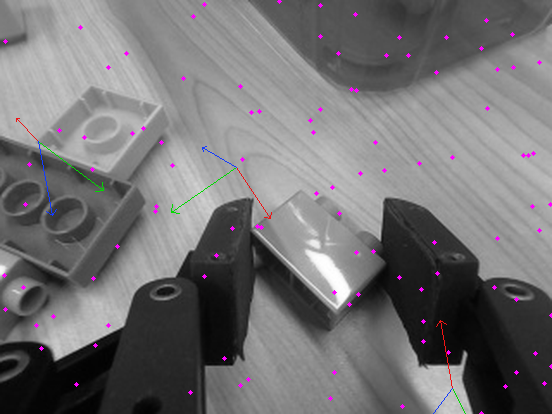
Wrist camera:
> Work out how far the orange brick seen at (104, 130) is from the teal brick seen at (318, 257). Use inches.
~3.7 inches
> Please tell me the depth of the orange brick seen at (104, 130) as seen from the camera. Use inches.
It's 5.3 inches away.
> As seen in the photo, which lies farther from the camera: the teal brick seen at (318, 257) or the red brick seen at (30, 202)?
The red brick is further away.
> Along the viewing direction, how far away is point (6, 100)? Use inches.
About 6.1 inches.
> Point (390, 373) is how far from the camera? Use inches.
Point (390, 373) sits about 3.7 inches away.
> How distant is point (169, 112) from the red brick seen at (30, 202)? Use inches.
Approximately 2.3 inches.
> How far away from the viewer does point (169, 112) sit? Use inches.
Its depth is about 5.8 inches.
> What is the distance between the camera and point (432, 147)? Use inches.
Its depth is about 5.2 inches.
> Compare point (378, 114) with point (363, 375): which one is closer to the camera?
It looks like point (363, 375) is nearer.
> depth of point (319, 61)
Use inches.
Approximately 5.9 inches.
